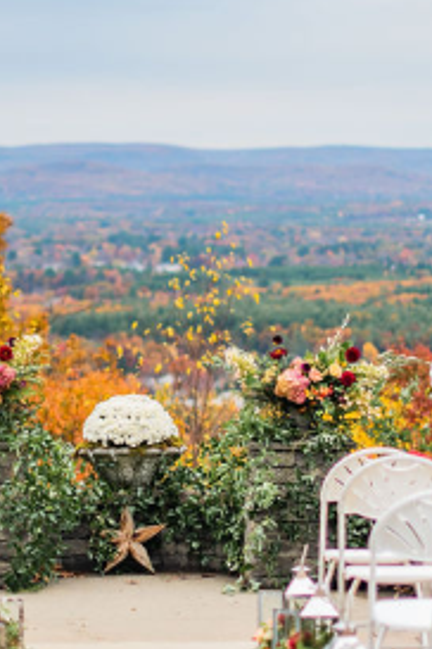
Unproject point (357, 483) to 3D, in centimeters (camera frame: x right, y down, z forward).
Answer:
(57, 64, 636)

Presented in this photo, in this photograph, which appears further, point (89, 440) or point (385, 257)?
point (385, 257)

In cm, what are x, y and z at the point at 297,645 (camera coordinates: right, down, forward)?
(29, 116, 576)

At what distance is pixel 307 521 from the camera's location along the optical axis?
8704 mm

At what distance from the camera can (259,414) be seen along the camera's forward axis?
347 inches

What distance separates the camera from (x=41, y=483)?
28.3 feet

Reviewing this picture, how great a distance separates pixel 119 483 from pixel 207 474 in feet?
1.72

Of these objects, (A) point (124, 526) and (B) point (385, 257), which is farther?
(B) point (385, 257)

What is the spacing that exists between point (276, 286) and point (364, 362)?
25482 mm

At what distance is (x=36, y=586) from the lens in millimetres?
8690

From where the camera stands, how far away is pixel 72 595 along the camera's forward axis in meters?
8.54

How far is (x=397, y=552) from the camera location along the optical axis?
5633mm

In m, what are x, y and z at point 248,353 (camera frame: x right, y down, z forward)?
(0.18, 0.16, 8.89)

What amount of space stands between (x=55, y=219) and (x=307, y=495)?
6593 centimetres

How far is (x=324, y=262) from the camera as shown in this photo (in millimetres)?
40761

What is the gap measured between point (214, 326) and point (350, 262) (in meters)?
27.9

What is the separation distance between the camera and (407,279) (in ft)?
115

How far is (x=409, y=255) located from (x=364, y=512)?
36810 mm

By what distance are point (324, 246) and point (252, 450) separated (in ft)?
121

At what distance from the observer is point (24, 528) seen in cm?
862
